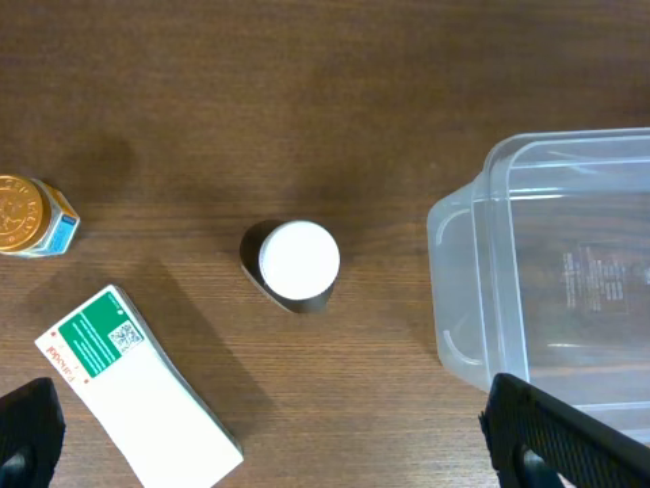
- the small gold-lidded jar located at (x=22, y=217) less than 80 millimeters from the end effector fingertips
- No
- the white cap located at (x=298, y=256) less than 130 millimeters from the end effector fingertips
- Yes
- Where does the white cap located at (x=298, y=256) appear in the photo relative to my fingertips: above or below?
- Above
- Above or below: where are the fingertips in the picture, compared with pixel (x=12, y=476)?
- Above
